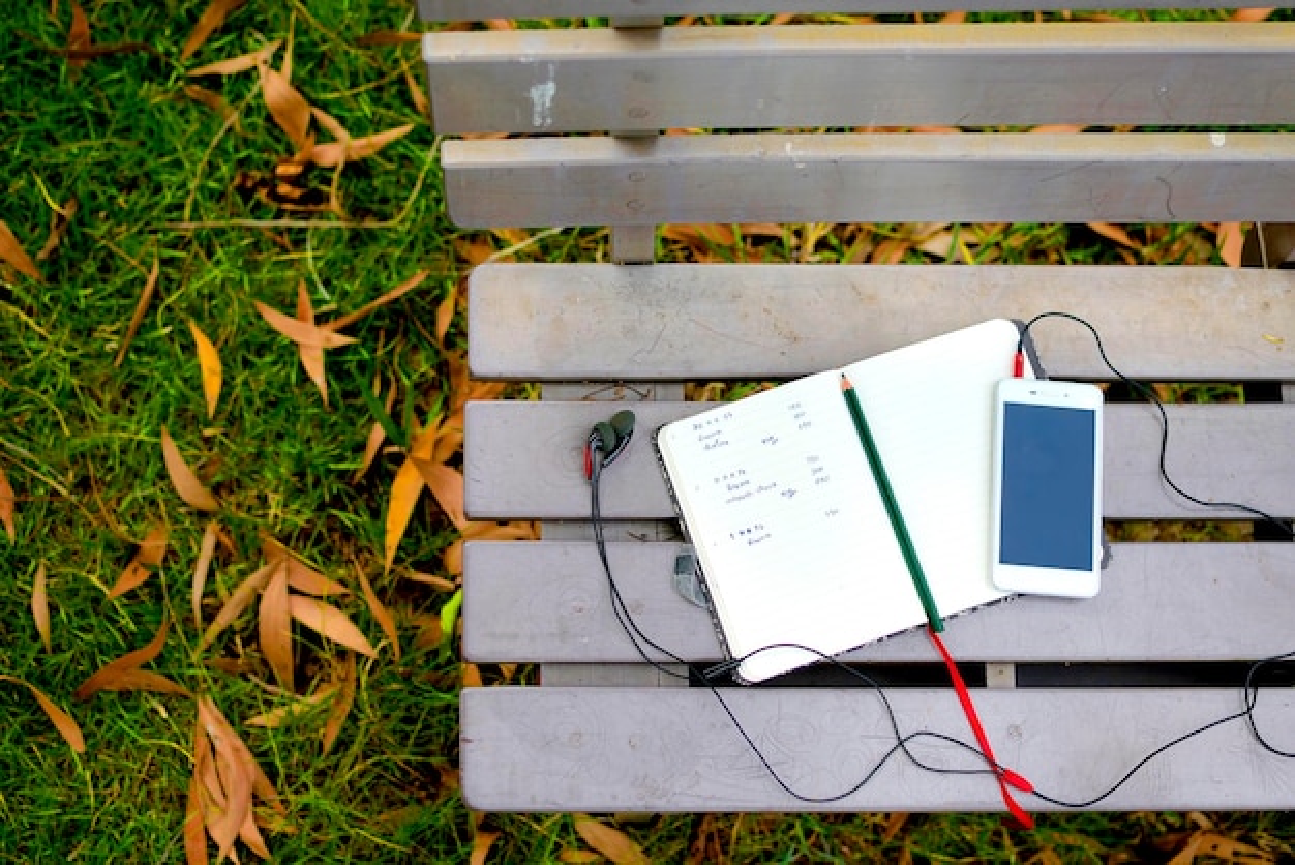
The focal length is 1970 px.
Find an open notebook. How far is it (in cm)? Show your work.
Position in the image: (830, 501)
Edges: (710, 601), (1029, 369)
Apparent size = sqrt((1029 - 710)^2 + (601 - 369)^2) = 394 px
Real size: about 26.1 cm
Depth = focal length * real size / apparent size = 1970 * 26.1 / 394 = 130.5 cm
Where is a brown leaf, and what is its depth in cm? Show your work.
Position in the image: (276, 625)
Edges: (280, 561), (280, 683)
Apparent size = 683 - 561 = 122 px
Real size: about 9.9 cm
Depth = focal length * real size / apparent size = 1970 * 9.9 / 122 = 159.9 cm
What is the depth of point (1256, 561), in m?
1.315
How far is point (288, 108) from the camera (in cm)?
170.5
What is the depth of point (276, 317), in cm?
166.4
